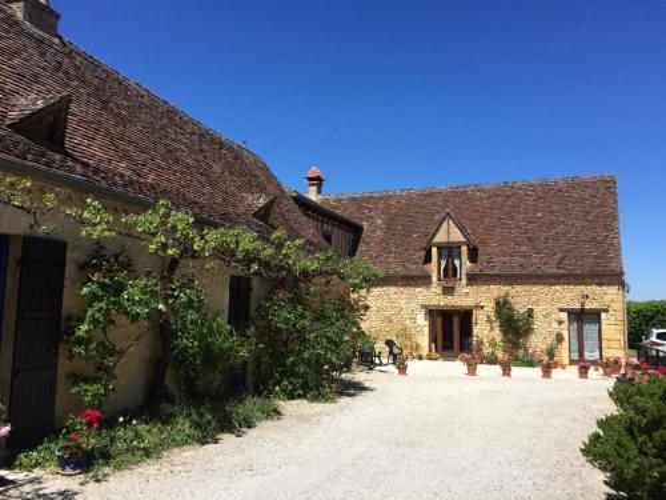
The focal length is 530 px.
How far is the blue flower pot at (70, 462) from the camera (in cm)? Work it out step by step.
Edges: (56, 462), (85, 462)
True size ≈ 28.8 cm
Size in pixels = 85 − 56 = 29 px
Distance = focal length × true size ÷ size in pixels = 530 × 28.8 ÷ 29 = 526.3 cm
